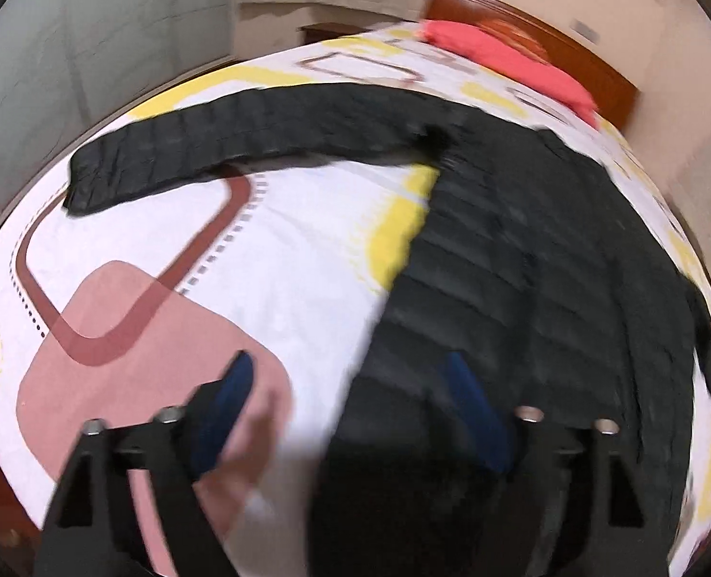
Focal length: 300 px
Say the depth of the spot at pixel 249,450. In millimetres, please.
141
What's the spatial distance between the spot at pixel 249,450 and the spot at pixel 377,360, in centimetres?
9
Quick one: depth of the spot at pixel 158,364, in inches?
6
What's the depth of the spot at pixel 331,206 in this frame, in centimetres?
25
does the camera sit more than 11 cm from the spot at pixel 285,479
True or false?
true
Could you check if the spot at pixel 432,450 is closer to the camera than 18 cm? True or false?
true
